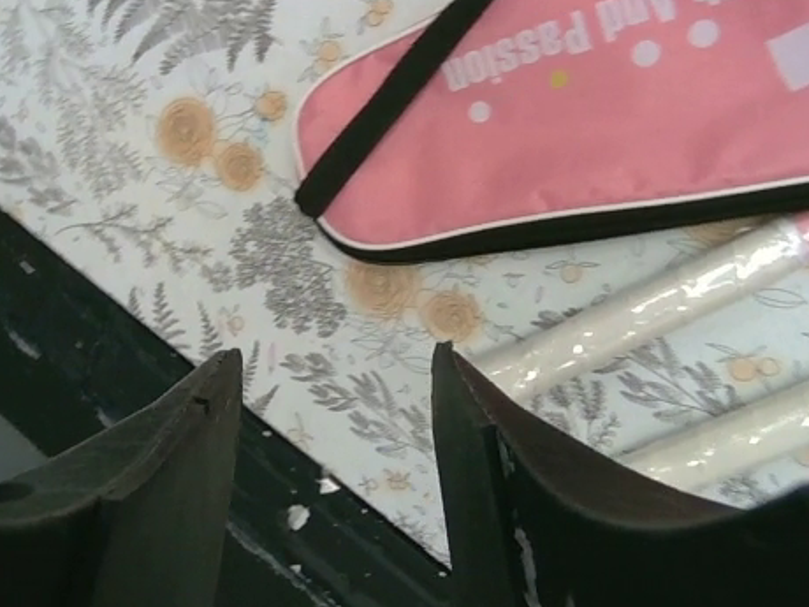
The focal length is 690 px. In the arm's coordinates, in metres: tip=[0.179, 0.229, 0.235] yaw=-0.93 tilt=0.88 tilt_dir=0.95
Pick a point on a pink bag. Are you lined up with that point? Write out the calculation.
Pink bag: pixel (690, 62)
Spot straight below the gripper: (489, 294)
Offset right in the image ≈ 0.090 m
Offset up in the image ≈ 0.107 m
Image right, in the arm's axes = (cos(yaw), sin(yaw)) = (cos(-0.93), sin(-0.93)) = (0.598, -0.802)
Image up, in the arm's axes = (-sin(yaw), cos(yaw)) = (0.802, 0.598)
Move = offset right × image right + offset up × image up = 0.090 × (0.598, -0.802) + 0.107 × (0.802, 0.598) = (0.140, -0.008) m
New position = tip + move = (0.179, 0.229) + (0.140, -0.008) = (0.319, 0.221) m
Distance to move = √(0.140² + (-0.008)²) = 0.140 m
Lined up (within 0.02 m)? 0.140 ≥ 0.02, so no
